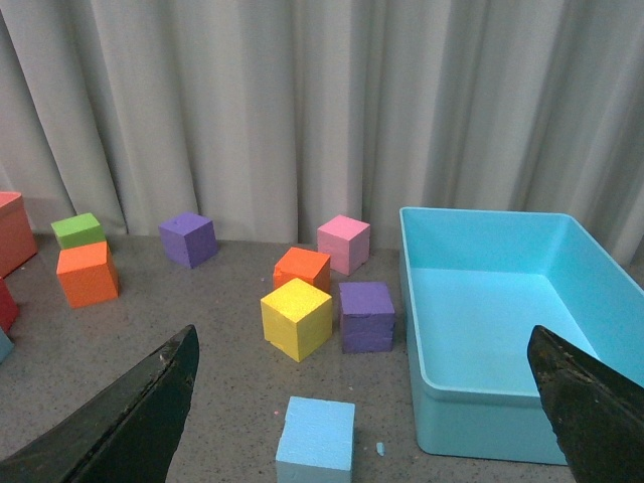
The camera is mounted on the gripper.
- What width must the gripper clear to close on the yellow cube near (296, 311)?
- About 9.3 cm.
